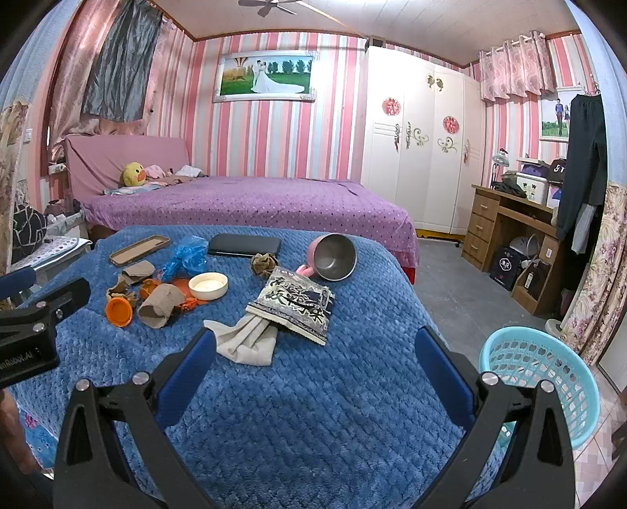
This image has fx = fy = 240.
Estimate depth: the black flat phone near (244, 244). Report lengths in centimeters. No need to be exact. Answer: 49 centimeters
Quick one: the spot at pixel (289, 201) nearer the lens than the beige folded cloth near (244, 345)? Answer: no
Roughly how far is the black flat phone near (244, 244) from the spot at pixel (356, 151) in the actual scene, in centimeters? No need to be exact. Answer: 258 centimeters
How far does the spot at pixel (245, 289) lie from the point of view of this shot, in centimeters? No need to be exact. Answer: 36 centimeters
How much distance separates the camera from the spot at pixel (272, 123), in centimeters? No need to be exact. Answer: 268 centimeters
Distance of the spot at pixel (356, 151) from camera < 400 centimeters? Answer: yes
